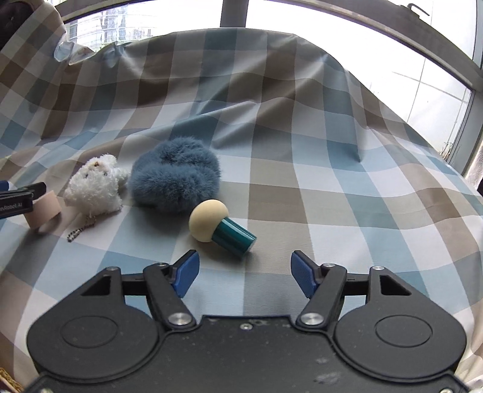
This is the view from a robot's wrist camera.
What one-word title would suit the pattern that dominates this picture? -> Checkered
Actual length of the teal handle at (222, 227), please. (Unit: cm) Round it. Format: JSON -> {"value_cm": 3}
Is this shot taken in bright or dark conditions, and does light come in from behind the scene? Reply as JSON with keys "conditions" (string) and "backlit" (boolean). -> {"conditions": "bright", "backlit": true}
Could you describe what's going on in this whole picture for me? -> A checked cloth in blue, brown, grey and white is spread out and rises into folds at the back, with bright windows behind it. On it lie a few small things, including a fluffy blue item, a white plush toy and an object with a round cream end and a teal cylinder. A dark two-fingered gripper reaches in from the bottom, and part of another dark device shows at the left edge.
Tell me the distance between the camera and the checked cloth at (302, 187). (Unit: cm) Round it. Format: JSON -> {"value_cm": 27}
